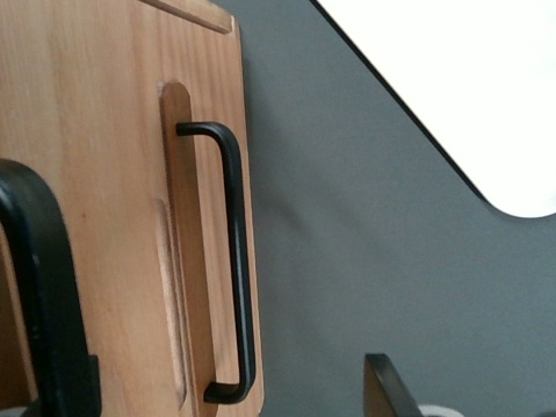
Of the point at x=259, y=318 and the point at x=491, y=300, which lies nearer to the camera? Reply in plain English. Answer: The point at x=491, y=300 is the nearer one.
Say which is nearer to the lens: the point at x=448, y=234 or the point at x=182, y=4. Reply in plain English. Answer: Should be the point at x=182, y=4.
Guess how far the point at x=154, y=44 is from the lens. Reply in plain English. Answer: Maybe 22.7 cm.
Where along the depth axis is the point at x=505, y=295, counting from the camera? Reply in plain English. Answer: Its depth is about 34.6 cm.
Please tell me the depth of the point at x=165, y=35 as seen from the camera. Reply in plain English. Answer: The camera is 23.7 cm from the point at x=165, y=35.
